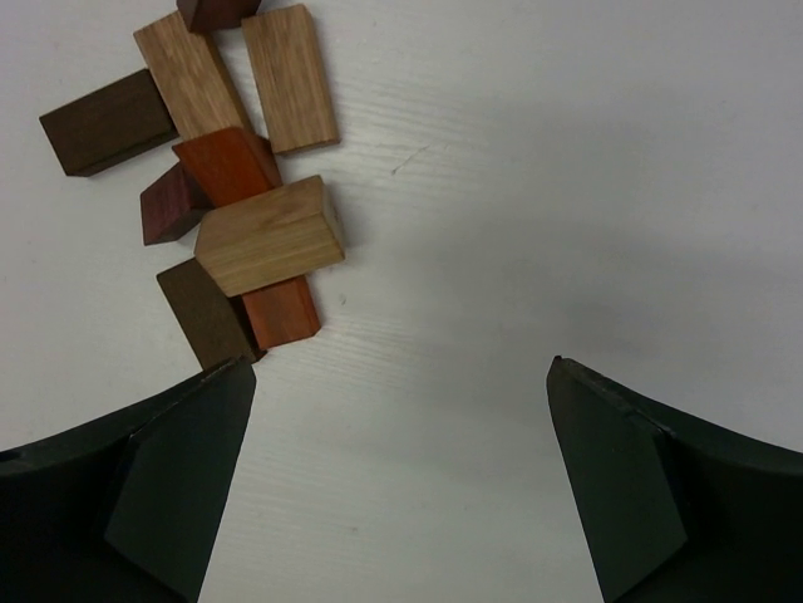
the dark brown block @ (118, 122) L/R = left
